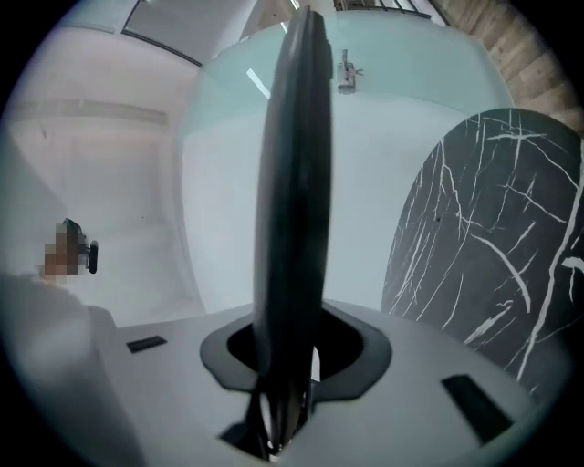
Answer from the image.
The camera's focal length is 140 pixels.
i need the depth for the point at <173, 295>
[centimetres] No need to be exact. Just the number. 174
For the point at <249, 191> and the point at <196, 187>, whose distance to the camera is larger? point at <196, 187>
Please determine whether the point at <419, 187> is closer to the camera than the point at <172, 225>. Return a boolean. True
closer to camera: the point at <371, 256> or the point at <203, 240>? point at <371, 256>
